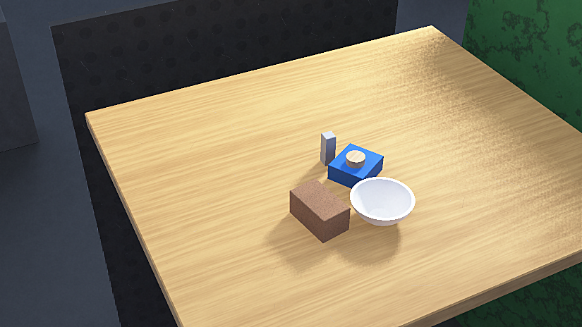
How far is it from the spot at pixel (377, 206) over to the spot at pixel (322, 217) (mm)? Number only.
116
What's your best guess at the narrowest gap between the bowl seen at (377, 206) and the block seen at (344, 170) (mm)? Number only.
14
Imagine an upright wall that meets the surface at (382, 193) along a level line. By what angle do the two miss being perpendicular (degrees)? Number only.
51
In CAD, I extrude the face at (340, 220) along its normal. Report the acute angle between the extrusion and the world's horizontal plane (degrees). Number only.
0
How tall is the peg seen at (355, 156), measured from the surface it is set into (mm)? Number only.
12
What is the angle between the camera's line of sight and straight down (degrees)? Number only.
51
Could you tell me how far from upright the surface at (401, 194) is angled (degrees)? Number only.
30
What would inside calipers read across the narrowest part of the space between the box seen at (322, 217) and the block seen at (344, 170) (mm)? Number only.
54
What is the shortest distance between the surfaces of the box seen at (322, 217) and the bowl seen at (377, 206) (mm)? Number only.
9
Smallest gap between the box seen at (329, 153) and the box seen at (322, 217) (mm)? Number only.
82
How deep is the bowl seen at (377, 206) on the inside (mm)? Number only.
36
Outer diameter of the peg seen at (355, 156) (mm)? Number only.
30
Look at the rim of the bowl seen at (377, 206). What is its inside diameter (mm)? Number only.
84
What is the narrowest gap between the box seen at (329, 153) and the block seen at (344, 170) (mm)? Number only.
9
